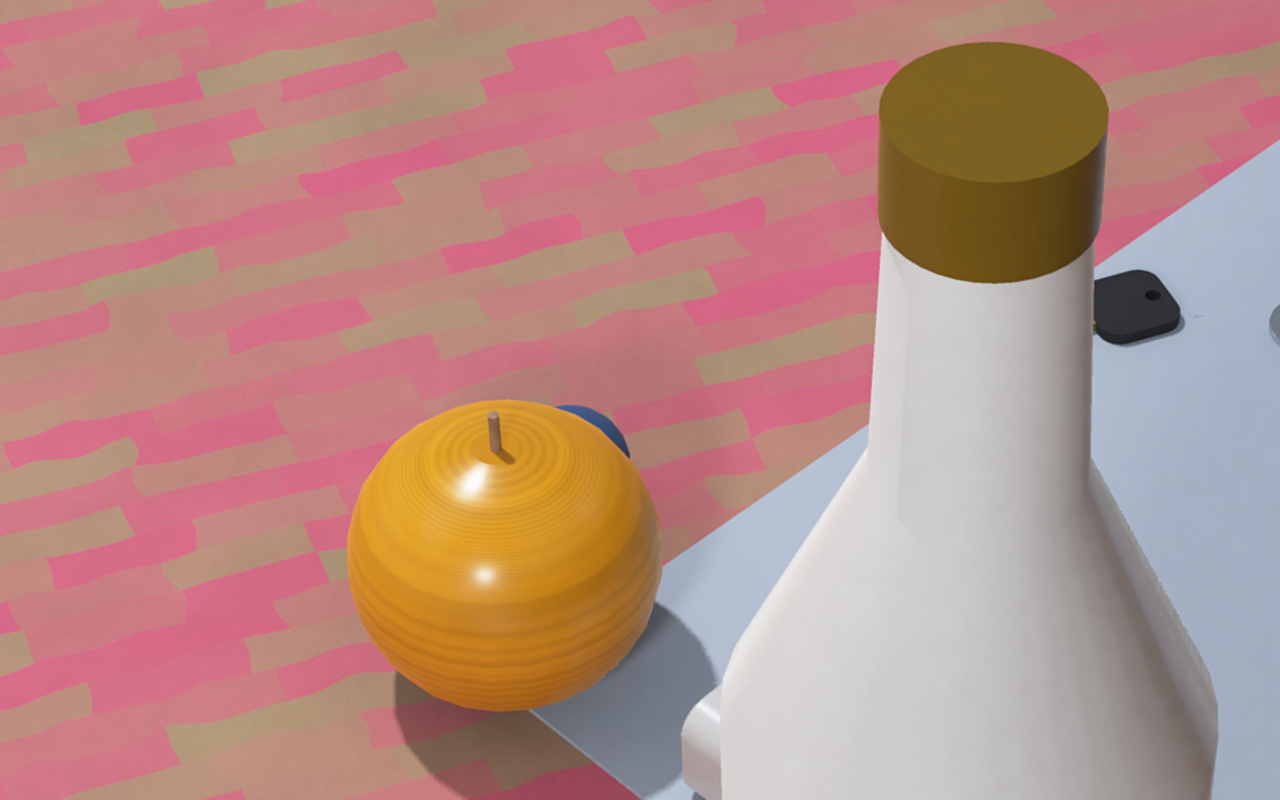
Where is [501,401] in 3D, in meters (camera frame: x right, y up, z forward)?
(-0.031, 0.000, 0.776)

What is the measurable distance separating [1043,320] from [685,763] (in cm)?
30.9

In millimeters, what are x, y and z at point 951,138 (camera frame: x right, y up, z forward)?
(40, 34, 453)

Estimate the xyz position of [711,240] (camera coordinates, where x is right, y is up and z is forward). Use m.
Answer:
(0.019, 0.041, 0.909)

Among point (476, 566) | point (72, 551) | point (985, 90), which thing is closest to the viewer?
point (985, 90)

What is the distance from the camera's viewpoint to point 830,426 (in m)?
0.855

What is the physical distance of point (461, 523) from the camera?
0.746 meters

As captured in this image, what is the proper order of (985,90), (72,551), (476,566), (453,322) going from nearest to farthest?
1. (985,90)
2. (476,566)
3. (72,551)
4. (453,322)

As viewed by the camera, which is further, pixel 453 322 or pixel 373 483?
pixel 453 322

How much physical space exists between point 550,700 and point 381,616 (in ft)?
0.139

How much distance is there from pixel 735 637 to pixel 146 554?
143 millimetres

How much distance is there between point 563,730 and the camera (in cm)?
78.2

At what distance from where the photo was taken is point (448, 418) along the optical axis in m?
0.770

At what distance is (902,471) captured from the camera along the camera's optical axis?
0.486m

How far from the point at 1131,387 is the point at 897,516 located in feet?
1.238

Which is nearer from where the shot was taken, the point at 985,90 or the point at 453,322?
the point at 985,90

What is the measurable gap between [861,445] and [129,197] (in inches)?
8.54

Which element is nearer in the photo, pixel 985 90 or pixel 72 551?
pixel 985 90

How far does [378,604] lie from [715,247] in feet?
0.614

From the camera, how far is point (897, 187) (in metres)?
0.456

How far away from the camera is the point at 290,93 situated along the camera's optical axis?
96.2 centimetres

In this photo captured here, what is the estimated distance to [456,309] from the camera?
35.12 inches

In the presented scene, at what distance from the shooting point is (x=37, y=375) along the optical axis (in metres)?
0.879
